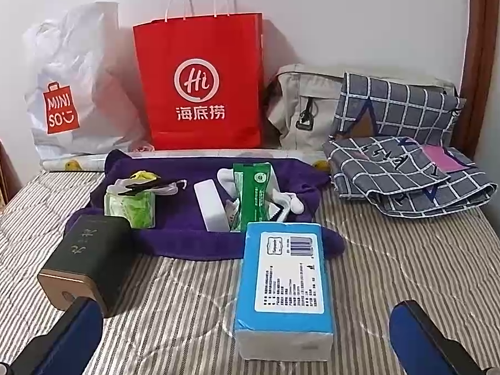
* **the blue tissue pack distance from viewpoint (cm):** 32.6
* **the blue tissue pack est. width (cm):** 9.2
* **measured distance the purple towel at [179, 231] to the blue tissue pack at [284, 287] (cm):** 17.0
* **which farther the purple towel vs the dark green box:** purple towel
